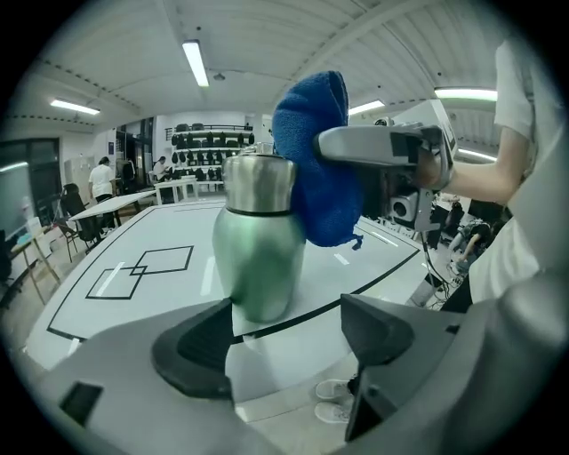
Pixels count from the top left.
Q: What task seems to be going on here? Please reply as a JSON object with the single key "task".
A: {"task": "wiping a bottle with a cloth"}
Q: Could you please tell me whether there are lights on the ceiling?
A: Yes, there are lights on the ceiling.
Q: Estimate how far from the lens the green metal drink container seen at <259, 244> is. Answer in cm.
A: 8.5
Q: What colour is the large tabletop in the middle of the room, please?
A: White, with black lines
